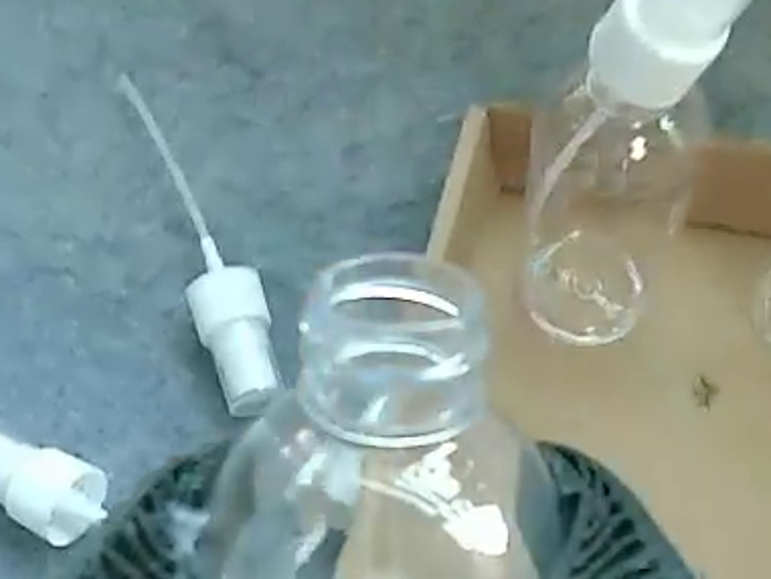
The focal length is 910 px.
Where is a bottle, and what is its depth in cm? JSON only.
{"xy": [616, 148], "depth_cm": 20.5}
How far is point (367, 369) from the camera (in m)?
0.106
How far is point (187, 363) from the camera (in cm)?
28.4
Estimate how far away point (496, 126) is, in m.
0.277
